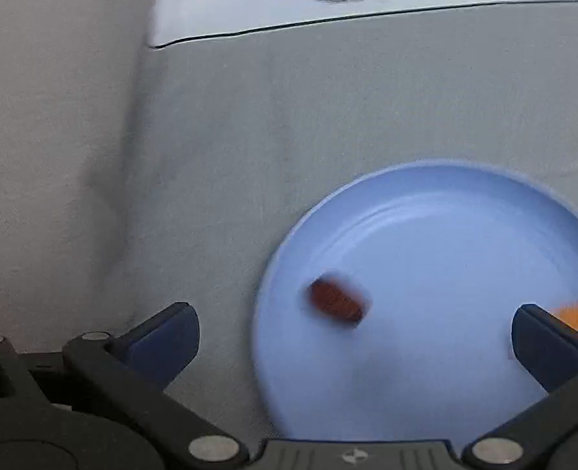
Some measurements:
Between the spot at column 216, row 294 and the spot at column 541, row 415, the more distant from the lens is the spot at column 216, row 294.
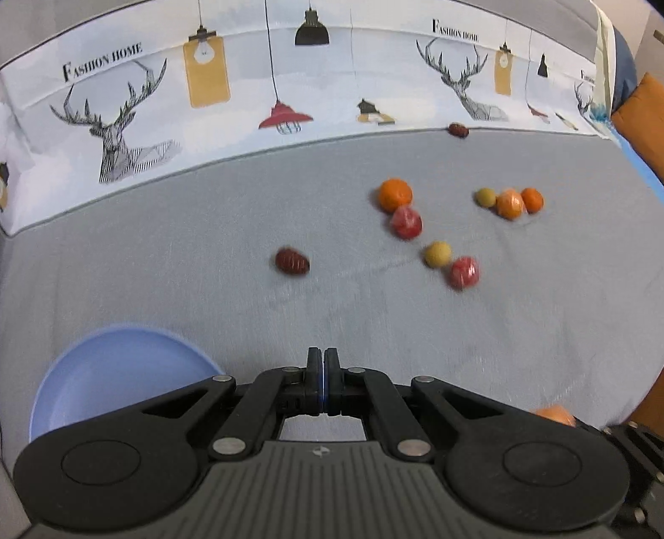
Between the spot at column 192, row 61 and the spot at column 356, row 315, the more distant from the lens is the spot at column 192, row 61.
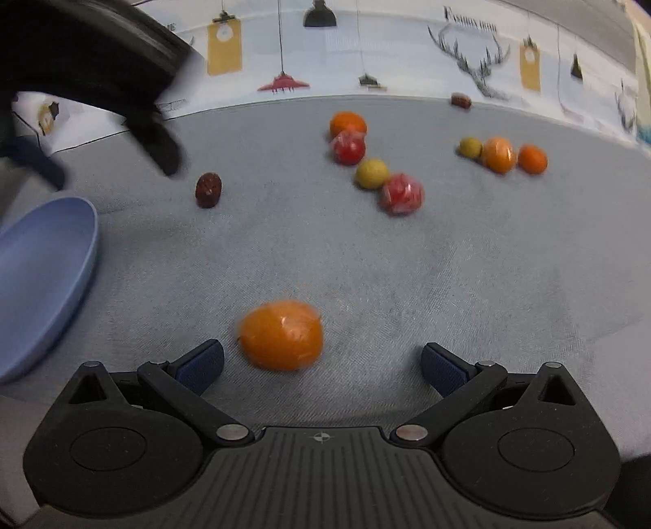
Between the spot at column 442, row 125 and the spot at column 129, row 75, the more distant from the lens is the spot at column 442, row 125.
